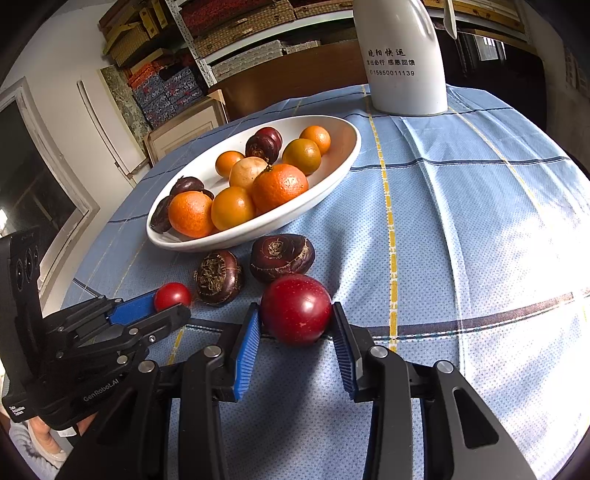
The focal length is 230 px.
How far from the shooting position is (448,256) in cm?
12.6

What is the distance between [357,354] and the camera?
0.247 feet

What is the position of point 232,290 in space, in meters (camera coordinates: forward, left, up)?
(0.153, 0.045, -0.027)

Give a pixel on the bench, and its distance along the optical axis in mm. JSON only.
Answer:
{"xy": [461, 229], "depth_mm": 134}

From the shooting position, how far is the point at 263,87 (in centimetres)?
92.9

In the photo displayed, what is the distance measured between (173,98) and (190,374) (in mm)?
1597

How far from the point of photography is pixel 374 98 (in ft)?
1.025

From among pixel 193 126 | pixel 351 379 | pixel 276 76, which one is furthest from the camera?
pixel 193 126

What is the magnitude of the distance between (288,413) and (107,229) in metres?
0.542

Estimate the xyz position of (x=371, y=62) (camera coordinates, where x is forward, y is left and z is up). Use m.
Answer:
(0.247, -0.116, 0.294)

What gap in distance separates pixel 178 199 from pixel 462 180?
259 mm

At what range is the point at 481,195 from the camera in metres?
0.143

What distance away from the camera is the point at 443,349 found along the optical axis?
0.308ft

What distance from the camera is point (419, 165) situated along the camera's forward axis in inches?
7.40

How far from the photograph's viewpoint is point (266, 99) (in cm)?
97.1

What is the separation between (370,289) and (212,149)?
0.315 meters

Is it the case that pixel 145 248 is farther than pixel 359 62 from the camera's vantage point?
No

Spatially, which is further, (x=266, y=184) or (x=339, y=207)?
(x=339, y=207)
